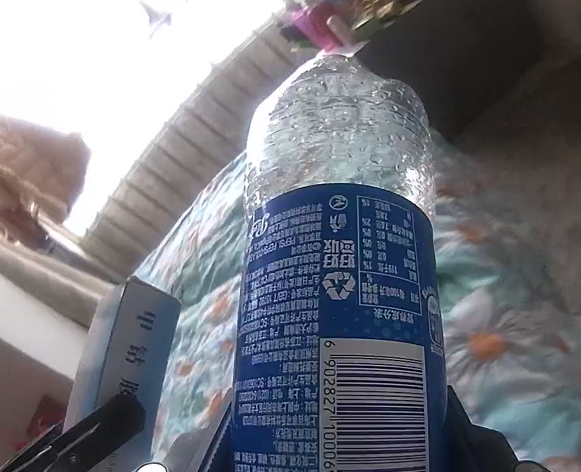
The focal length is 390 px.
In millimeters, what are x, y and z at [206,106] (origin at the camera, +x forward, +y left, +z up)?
(2217, 511, 775)

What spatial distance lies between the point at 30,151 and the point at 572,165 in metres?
2.157

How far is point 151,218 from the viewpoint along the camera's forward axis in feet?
8.125

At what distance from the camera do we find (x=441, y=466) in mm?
73

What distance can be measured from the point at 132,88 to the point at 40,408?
5.722ft

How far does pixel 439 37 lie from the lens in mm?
932

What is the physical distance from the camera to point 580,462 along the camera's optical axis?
0.101 meters

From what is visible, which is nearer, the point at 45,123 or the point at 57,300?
the point at 57,300

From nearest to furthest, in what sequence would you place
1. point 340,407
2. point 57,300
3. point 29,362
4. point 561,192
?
point 340,407 < point 561,192 < point 29,362 < point 57,300

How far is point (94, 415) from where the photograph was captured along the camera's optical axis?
0.144 m

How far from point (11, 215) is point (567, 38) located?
234.8cm

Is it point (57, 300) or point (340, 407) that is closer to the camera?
point (340, 407)

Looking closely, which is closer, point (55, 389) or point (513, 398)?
point (513, 398)

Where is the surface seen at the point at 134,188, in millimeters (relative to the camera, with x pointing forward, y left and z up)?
(2360, 997, 329)

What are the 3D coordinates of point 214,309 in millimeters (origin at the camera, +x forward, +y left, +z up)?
(356, 72, -66)

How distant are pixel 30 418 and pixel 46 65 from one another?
189.6 centimetres

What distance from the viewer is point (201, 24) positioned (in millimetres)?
1981

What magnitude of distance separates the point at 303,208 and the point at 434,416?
5.7 cm

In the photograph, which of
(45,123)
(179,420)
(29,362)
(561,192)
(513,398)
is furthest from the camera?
(45,123)

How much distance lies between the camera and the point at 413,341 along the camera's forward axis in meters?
0.080

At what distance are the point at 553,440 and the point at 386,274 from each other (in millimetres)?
109

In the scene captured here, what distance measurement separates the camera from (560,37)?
0.904 m

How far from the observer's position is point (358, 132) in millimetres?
101
